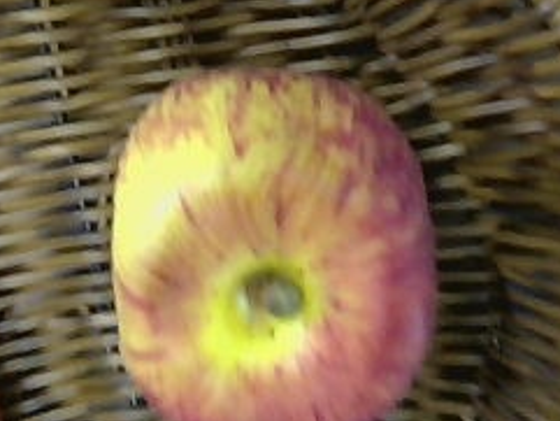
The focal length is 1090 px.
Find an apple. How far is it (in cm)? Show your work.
Position in the image: (273, 233)
Opposite edges: (112, 261), (435, 261)
Apparent size = 435 − 112 = 323 px
True size ≈ 6.5 cm
Depth = focal length × true size ÷ apparent size = 1090 × 6.5 ÷ 323 = 21.9 cm
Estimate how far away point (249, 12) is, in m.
0.256
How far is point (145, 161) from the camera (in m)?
0.217
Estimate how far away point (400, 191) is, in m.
0.216
